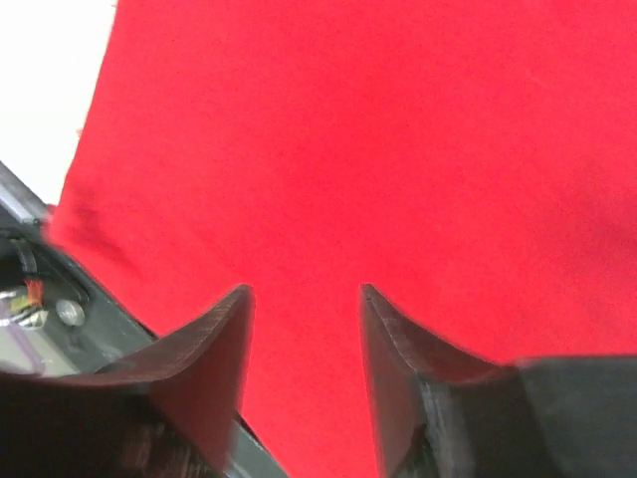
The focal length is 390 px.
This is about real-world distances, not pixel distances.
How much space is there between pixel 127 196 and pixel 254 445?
262 millimetres

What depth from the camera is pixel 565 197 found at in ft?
0.71

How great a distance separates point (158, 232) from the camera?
13.54 inches

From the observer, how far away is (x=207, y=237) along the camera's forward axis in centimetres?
32.4

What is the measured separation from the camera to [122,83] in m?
0.32

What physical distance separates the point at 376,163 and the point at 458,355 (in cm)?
18.8

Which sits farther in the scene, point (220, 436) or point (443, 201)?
point (443, 201)

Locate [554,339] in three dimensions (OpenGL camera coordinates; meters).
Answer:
(0.144, -0.060, -0.238)

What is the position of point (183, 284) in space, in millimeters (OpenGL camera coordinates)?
(-123, -39, -349)

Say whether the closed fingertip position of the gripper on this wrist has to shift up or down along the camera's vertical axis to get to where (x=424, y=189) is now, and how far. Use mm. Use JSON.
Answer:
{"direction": "up", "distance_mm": 52}

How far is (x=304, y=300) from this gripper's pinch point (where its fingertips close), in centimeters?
15.6

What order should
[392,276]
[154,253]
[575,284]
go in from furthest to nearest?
[154,253] → [392,276] → [575,284]

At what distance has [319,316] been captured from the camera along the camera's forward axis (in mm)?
301

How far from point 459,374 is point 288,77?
240 mm

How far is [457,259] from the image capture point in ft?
0.82

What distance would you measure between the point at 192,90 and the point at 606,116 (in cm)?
26.6

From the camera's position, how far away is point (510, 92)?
214mm

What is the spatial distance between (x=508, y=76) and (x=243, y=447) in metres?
0.38

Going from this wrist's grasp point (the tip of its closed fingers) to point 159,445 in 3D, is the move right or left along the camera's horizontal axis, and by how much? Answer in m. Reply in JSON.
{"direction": "left", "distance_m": 0.020}

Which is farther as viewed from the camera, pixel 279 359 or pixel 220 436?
pixel 279 359

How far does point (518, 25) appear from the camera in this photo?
0.20 m

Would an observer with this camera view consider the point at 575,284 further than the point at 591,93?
Yes

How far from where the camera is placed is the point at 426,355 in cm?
8.0

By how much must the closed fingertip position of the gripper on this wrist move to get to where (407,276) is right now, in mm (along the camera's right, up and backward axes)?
(64, -4, -116)

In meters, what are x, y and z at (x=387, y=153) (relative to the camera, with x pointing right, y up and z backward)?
(0.042, 0.055, -0.249)

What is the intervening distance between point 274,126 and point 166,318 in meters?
0.21

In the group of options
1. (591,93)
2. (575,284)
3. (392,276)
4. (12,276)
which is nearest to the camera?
(591,93)
